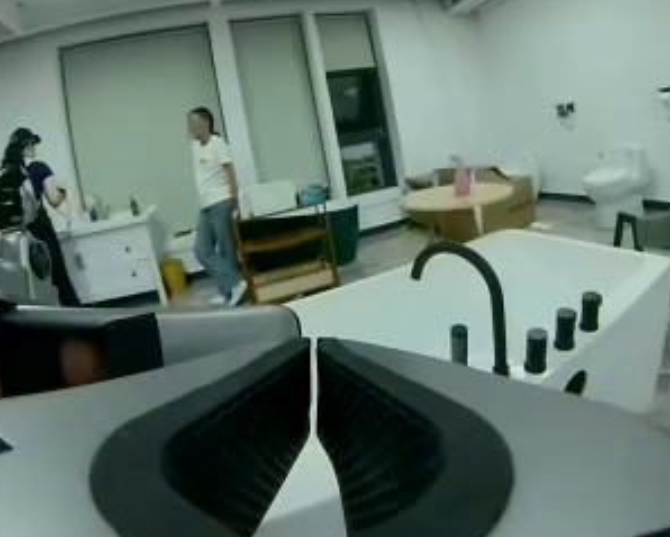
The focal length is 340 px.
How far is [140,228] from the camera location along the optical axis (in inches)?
97.60

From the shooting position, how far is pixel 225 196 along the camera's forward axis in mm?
2436

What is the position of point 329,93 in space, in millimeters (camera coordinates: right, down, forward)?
(-53, -1845, 3271)

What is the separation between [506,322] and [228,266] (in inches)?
75.66

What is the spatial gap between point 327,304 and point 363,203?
2.59m

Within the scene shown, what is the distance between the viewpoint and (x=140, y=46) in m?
2.49

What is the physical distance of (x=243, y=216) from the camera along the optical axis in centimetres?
235.7

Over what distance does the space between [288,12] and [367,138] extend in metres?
1.62

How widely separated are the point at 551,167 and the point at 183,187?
155.41 inches

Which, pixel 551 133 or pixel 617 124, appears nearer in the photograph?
pixel 617 124

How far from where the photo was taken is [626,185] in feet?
7.41

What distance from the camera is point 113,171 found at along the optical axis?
275.7cm

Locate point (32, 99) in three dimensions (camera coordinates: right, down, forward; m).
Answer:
(-2.885, -1.394, 2.263)

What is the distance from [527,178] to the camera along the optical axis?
2.86m

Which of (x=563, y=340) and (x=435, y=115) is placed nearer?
(x=563, y=340)

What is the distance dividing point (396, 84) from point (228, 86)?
1.82 meters

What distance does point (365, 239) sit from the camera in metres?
3.62

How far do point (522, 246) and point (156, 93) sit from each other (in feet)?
10.56

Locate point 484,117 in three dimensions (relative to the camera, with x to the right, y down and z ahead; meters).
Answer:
(1.879, -1.767, 3.706)

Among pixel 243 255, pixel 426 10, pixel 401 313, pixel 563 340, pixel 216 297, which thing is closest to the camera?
pixel 563 340

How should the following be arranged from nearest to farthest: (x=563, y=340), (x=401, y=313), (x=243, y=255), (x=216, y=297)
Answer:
(x=563, y=340)
(x=401, y=313)
(x=243, y=255)
(x=216, y=297)

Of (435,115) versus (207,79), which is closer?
(207,79)

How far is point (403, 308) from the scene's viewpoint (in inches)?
50.79
